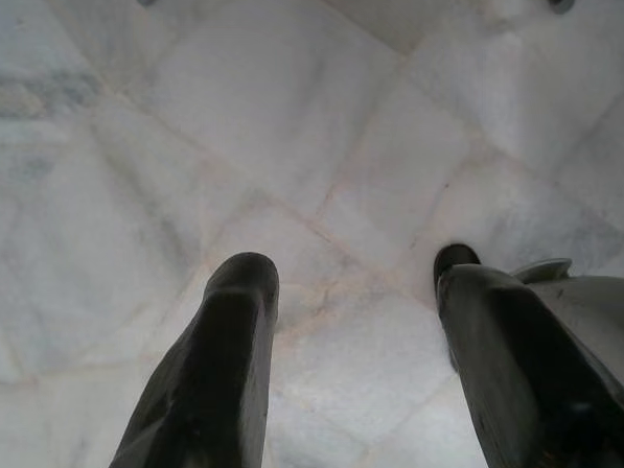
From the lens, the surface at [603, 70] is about 0.601 m away.
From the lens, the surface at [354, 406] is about 0.659 m away.
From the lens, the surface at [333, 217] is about 0.659 m away.
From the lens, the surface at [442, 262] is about 0.628 m away.
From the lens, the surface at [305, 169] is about 0.665 m away.
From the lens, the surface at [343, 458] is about 0.664 m away.
